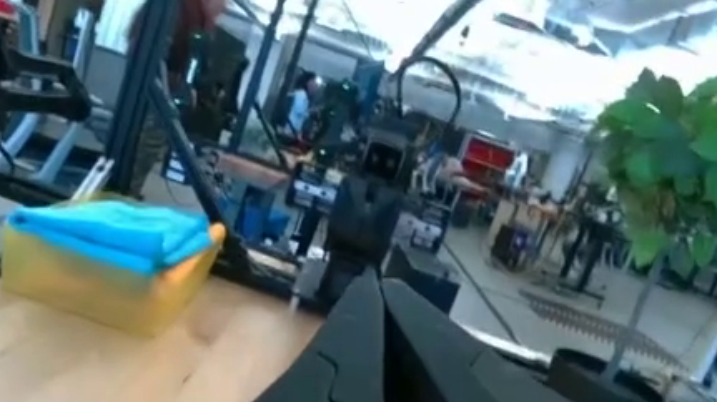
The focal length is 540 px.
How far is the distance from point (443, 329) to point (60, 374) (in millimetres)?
431

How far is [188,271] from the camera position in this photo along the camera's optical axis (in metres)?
0.57

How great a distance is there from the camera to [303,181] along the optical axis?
642 millimetres

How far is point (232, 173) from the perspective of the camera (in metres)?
2.16

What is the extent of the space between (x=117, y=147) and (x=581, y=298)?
4.71 meters

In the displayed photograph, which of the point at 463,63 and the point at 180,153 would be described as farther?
the point at 463,63

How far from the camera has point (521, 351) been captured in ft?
2.78

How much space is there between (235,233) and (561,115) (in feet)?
14.63

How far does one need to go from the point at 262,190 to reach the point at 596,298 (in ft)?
12.04

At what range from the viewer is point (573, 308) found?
4475 mm

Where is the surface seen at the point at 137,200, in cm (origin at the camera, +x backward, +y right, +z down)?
(-75.0, -31.7, -0.1)

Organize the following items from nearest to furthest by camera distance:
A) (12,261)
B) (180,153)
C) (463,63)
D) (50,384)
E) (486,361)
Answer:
(486,361) < (50,384) < (12,261) < (180,153) < (463,63)

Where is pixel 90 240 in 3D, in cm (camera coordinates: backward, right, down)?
(-49.8, -25.7, 3.7)

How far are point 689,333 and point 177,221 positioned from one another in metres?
4.80

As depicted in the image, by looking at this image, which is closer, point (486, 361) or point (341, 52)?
point (486, 361)

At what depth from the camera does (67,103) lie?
0.97 meters

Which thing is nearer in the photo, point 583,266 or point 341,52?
point 341,52

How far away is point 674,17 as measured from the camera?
453.6cm

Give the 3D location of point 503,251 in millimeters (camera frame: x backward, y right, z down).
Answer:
(-4830, 1254, 449)

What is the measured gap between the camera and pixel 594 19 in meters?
4.63

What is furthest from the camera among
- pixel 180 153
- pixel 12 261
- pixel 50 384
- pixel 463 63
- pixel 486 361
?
pixel 463 63

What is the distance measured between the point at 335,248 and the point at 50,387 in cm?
43.5

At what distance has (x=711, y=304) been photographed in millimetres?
4915
